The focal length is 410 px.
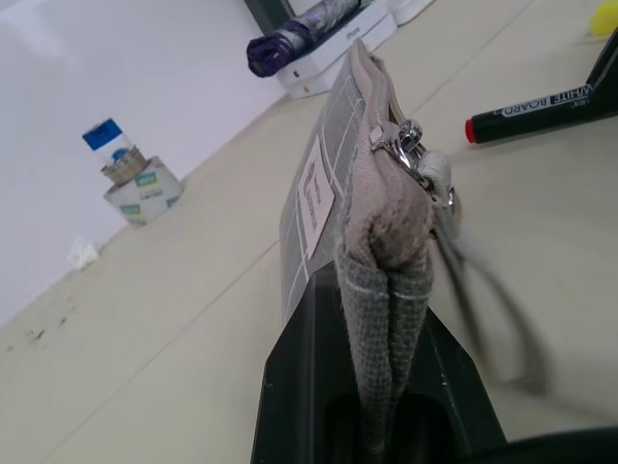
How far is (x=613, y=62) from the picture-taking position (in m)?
0.20

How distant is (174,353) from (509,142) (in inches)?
10.22

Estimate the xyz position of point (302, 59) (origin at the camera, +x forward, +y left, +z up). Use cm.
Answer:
(55.9, 0.8, 23.7)

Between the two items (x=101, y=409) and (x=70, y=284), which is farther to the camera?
(x=70, y=284)

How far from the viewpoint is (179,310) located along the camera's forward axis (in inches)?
12.62

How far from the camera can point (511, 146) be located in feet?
0.81

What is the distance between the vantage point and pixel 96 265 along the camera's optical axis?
55.1 centimetres

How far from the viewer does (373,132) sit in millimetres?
90

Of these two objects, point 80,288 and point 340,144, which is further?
point 80,288

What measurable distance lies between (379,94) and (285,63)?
0.50 m

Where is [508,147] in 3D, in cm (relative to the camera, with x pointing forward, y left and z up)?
(24.8, -12.3, 5.2)

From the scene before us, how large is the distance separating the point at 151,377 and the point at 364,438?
0.25 meters

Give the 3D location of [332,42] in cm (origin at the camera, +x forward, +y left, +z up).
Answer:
(56.2, -3.3, 26.1)

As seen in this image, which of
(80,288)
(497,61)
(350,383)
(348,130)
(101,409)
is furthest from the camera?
(80,288)

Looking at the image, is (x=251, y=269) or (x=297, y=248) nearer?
(x=297, y=248)

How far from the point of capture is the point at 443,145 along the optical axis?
0.957ft

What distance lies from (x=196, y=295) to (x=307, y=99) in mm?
382

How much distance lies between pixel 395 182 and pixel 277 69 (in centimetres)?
55.8

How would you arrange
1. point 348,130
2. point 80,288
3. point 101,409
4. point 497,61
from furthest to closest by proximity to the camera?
point 80,288
point 497,61
point 101,409
point 348,130

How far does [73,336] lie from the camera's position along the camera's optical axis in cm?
39.9

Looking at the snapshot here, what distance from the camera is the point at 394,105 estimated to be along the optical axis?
115mm

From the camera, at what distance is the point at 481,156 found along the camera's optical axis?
256 millimetres

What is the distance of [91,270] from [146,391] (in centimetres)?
34.7
